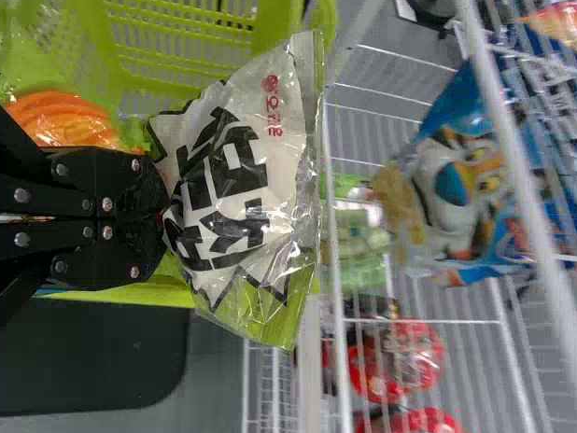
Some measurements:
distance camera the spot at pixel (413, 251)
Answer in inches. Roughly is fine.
About 18 inches.
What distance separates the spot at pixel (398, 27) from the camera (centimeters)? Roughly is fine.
About 188 centimeters.
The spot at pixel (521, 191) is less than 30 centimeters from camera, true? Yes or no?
Yes.
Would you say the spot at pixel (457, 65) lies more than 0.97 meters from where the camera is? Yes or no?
Yes.
